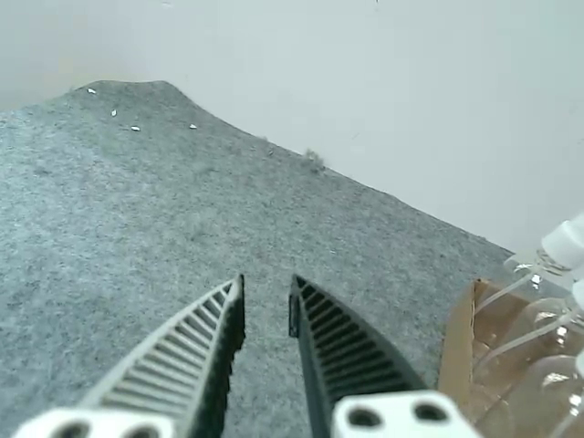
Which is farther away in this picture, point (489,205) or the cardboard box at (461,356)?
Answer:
Point (489,205)
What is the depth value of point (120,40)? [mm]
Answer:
About 496 millimeters
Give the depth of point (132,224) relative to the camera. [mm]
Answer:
About 291 millimeters
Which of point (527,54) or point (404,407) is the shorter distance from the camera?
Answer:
Point (404,407)
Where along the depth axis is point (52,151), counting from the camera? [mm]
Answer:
About 335 millimeters
